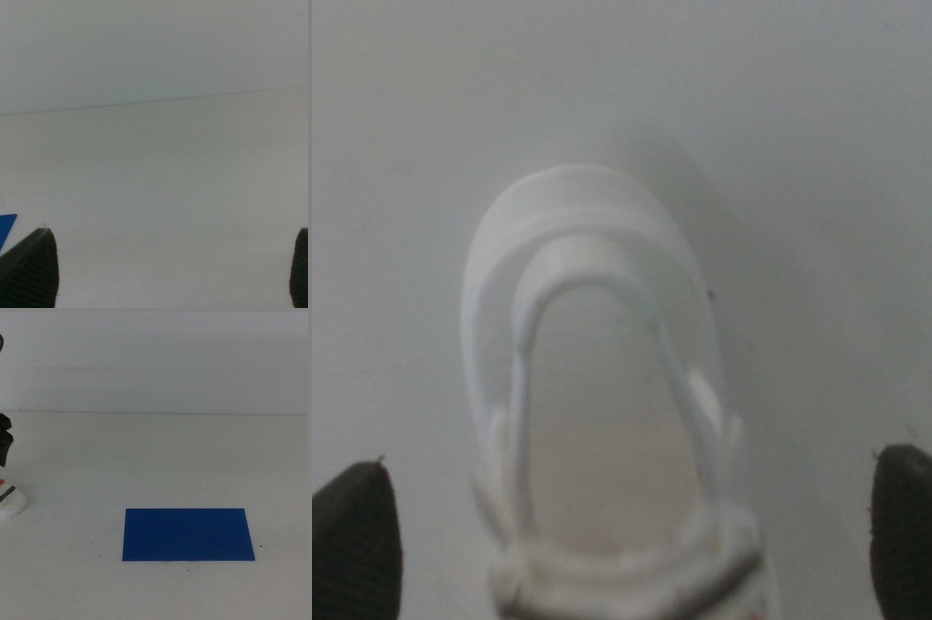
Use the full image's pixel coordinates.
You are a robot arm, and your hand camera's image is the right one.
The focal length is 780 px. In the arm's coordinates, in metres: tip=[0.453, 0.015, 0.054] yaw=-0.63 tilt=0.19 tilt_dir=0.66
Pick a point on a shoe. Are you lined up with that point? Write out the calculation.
Shoe: pixel (604, 397)
Going straight down, the gripper lands at: (627, 418)
Error right in the picture ≈ -0.004 m
Error up in the picture ≈ 0.004 m
Picture right, in the arm's axes = (cos(yaw), sin(yaw)) = (cos(-0.63), sin(-0.63)) = (0.808, -0.589)
Picture up, in the arm's axes = (-sin(yaw), cos(yaw)) = (0.589, 0.808)
Move = error right × picture right + error up × picture up = -0.004 × (0.808, -0.589) + 0.004 × (0.589, 0.808) = (-0.001, 0.006) m
Target = tip + move = (0.453, 0.015) + (-0.001, 0.006) = (0.452, 0.021) m
Length of the move = √((-0.001)² + 0.006²) = 0.006 m
Lined up (within 0.02 m)? 0.006 < 0.02, so yes
